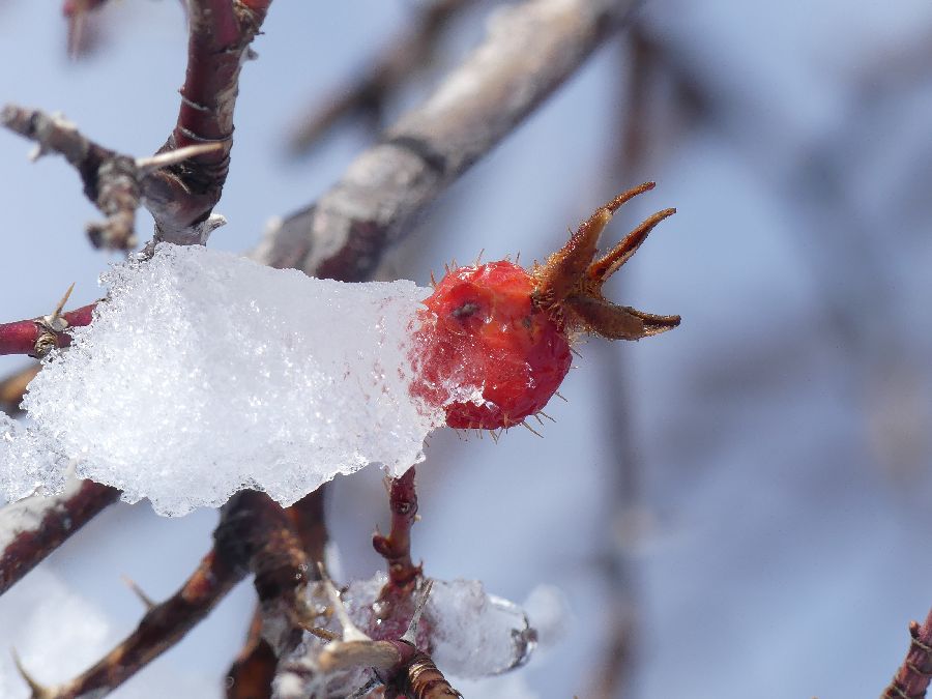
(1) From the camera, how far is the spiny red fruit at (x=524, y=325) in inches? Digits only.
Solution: 3.9
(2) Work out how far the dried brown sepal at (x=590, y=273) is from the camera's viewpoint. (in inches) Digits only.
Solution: 3.9
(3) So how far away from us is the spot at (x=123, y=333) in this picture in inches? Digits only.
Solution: 3.8
